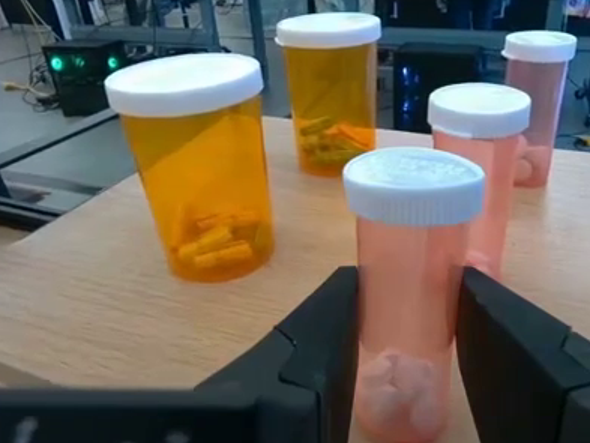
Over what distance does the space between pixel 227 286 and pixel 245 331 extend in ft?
0.08

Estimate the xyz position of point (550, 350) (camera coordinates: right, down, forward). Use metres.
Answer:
(0.035, 0.018, 0.062)

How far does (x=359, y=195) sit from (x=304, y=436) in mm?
47

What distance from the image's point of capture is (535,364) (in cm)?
6.3

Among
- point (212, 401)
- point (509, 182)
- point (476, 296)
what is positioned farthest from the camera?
point (509, 182)

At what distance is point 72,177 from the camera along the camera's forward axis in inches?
105.85

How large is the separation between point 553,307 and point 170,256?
0.12 m

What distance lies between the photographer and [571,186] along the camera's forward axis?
0.19 metres

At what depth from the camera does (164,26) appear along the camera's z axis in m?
3.50

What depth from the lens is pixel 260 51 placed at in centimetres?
376.3

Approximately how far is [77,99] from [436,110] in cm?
383.2

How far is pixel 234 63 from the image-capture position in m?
0.16

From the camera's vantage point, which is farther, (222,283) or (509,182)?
(222,283)

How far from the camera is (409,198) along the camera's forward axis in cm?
8.0

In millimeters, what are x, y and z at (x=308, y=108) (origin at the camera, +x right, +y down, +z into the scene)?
(7, -51, 219)

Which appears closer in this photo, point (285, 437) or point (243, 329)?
point (285, 437)

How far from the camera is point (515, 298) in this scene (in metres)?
0.08

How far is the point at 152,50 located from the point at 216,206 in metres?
3.83

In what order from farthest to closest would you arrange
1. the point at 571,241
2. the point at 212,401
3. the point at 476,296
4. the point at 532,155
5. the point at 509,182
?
the point at 532,155, the point at 571,241, the point at 509,182, the point at 476,296, the point at 212,401

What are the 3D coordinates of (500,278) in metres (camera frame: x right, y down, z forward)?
(0.068, 0.019, 0.151)

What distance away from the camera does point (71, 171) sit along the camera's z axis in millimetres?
2770

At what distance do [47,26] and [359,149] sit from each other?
425.5 cm

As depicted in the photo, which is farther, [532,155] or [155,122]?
[532,155]
